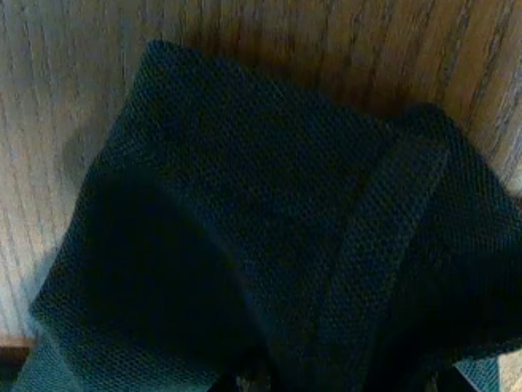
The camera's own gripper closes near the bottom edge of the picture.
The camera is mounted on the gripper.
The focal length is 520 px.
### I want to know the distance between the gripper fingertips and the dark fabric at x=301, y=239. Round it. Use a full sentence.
The dark fabric at x=301, y=239 lies roughly 3 cm from the fingertips.

